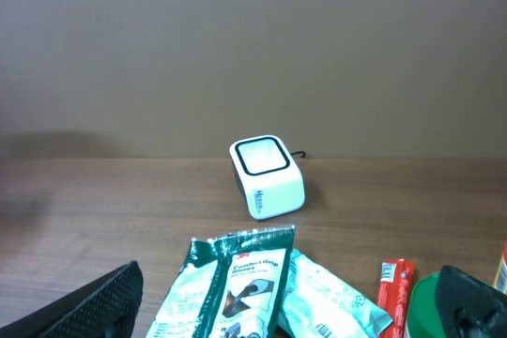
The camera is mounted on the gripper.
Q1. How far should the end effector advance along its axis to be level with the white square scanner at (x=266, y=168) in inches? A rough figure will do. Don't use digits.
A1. Thirteen inches.

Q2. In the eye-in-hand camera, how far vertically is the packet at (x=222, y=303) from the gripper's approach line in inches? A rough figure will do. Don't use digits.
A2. Down: six inches.

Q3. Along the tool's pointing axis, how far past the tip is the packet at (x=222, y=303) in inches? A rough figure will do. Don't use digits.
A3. Five inches.

